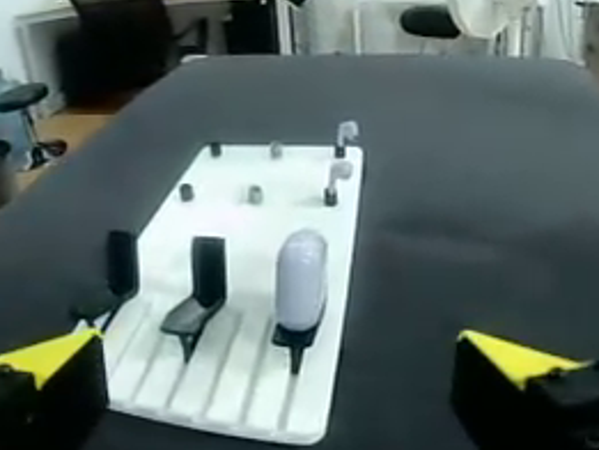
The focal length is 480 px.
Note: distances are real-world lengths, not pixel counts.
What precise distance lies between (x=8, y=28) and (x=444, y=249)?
2876 millimetres

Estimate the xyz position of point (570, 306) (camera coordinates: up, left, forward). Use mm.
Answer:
(-56, -169, 266)

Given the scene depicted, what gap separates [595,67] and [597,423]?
1.799 metres

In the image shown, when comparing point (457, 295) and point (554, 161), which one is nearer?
point (457, 295)

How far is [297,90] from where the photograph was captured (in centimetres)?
61.7

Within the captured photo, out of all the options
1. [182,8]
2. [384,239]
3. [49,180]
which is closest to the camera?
[384,239]

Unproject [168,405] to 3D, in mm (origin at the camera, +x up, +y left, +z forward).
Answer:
(-93, 65, 228)

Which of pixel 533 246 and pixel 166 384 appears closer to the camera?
pixel 166 384

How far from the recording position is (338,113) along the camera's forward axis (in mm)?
542

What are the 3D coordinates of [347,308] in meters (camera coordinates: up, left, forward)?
(-0.051, -0.029, 0.289)

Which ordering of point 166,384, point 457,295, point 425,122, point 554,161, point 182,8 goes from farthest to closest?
point 182,8
point 425,122
point 554,161
point 457,295
point 166,384

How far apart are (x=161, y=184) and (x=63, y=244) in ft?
0.365

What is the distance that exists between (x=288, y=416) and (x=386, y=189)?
230 millimetres

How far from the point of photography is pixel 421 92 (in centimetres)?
58.1

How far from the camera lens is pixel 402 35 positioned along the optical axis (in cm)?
245.2

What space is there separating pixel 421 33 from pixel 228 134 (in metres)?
1.749

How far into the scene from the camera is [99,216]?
1.292ft

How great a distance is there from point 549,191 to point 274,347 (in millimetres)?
270

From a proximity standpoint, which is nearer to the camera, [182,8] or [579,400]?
[579,400]

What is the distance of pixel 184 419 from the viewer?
0.736 ft

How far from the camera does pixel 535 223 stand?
0.340m

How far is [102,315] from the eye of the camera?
0.872 feet

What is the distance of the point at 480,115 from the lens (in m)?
0.510
